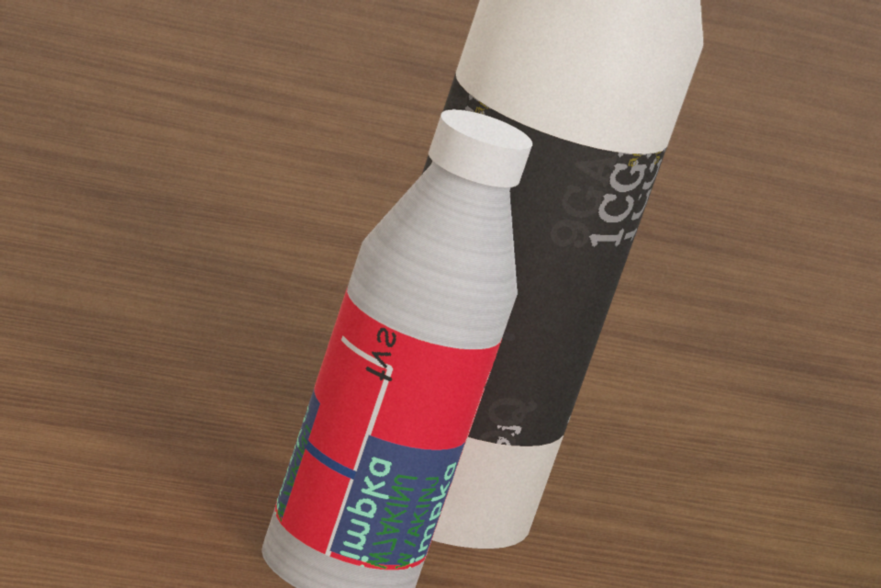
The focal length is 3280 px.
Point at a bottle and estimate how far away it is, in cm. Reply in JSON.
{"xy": [404, 369], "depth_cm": 102.6}
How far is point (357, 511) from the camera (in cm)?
104.2
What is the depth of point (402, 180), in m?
1.494
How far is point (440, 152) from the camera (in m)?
1.021
